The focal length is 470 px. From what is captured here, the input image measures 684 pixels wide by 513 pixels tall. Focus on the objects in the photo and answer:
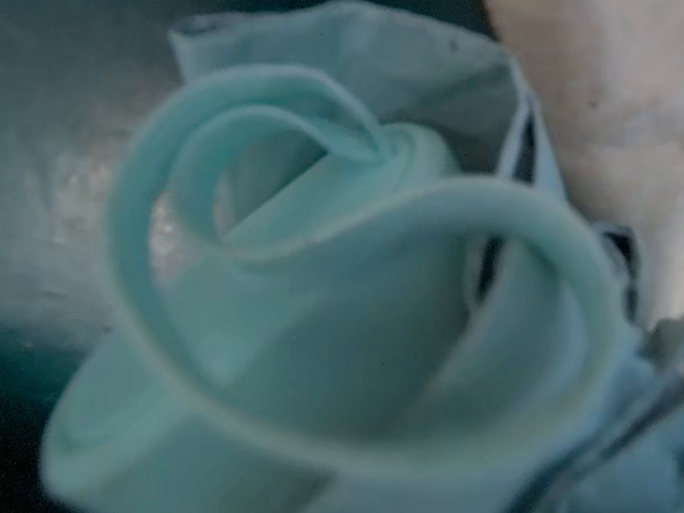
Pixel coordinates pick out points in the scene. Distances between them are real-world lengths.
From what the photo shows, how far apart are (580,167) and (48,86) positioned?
8.2cm

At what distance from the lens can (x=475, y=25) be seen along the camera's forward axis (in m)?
0.06

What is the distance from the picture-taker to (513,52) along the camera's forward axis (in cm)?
6.4

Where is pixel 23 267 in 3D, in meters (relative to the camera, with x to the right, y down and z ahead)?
(-0.055, 0.001, 0.099)

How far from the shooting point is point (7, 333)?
11.0 cm

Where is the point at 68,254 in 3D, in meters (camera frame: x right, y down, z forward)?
(-0.047, -0.001, 0.096)

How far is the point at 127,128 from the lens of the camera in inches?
3.09

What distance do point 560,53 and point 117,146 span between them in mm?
70

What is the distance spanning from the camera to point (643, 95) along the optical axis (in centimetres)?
6.3

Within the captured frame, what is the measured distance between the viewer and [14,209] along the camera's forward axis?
90mm

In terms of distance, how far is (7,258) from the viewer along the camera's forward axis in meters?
0.10

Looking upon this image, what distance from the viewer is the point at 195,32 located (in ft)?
0.21

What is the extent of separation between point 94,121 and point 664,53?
8.8cm

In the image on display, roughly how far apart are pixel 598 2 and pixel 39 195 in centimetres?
9.2

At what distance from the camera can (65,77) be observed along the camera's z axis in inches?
2.93

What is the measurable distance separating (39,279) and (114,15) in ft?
0.17

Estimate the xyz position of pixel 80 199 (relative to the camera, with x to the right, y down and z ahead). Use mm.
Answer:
(-42, -10, 88)
